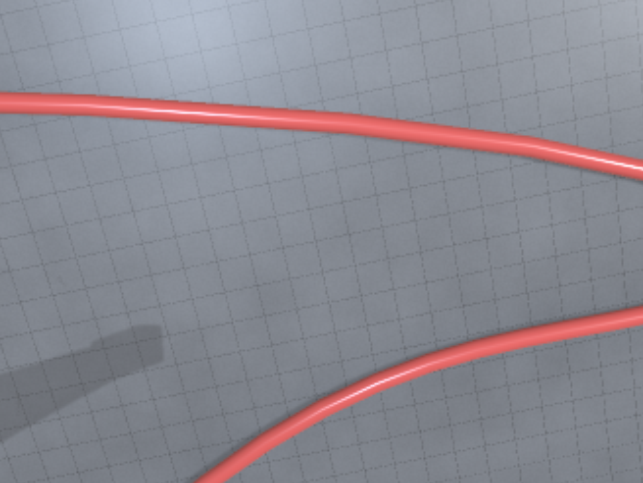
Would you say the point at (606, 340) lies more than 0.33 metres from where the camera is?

No

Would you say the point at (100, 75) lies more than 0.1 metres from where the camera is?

Yes

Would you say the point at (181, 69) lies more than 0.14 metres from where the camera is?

Yes

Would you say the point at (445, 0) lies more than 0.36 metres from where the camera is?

No

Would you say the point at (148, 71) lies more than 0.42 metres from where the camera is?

No

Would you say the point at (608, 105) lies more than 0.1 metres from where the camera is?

Yes

